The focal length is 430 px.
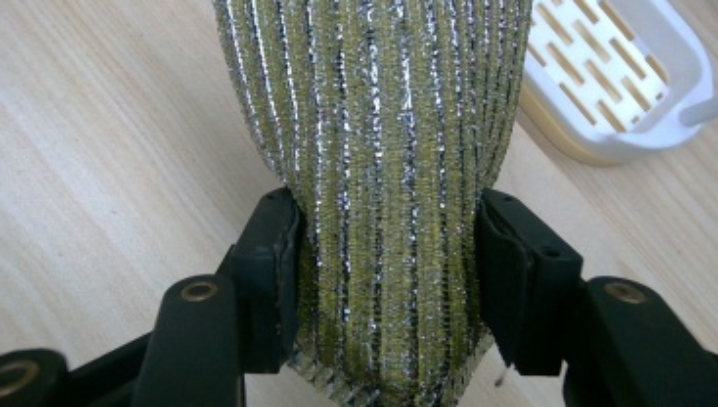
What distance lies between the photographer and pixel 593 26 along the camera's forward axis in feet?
0.613

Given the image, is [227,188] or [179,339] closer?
[179,339]

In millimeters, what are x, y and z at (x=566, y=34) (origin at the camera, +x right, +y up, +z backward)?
(90, 74, -185)

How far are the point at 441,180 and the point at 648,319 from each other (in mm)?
38

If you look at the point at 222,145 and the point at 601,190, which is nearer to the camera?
the point at 222,145

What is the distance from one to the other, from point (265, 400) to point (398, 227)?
0.106m

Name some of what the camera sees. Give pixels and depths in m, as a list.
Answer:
- scouring sponge (374, 124): 0.074 m

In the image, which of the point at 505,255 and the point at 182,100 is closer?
the point at 505,255

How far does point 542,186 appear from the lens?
0.603ft

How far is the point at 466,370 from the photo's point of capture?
0.291 feet

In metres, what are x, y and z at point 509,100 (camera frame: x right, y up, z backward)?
(0.031, 0.021, -0.087)

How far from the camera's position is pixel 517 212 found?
87 mm

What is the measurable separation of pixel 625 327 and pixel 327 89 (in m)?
0.058

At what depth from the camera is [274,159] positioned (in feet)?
0.287

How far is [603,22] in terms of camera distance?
0.617 ft

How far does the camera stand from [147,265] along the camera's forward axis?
0.152 metres

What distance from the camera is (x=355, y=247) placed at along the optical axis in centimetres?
8.2
